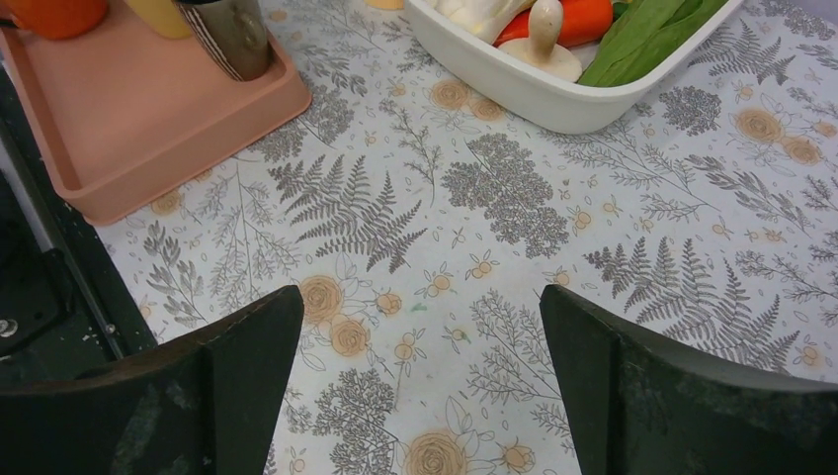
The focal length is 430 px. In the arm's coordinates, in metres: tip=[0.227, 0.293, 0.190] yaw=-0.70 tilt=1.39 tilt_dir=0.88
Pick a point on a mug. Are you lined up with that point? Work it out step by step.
Mug: pixel (225, 24)
Going straight down, the gripper lands at: (437, 389)
Gap right in the picture ≈ -0.166 m
Gap up in the picture ≈ 0.271 m
Picture right, in the arm's axes = (cos(yaw), sin(yaw)) = (cos(-0.70), sin(-0.70)) = (0.765, -0.644)
Picture up, in the arm's axes = (-sin(yaw), cos(yaw)) = (0.644, 0.765)
Move = gap right · picture right + gap up · picture up = -0.166 · (0.765, -0.644) + 0.271 · (0.644, 0.765) = (0.048, 0.314) m
Target = tip + move = (0.227, 0.293) + (0.048, 0.314) = (0.275, 0.607) m
Length of the move = √(0.048² + 0.314²) = 0.318 m
Lined up (within 0.02 m)? 0.318 ≥ 0.02, so no
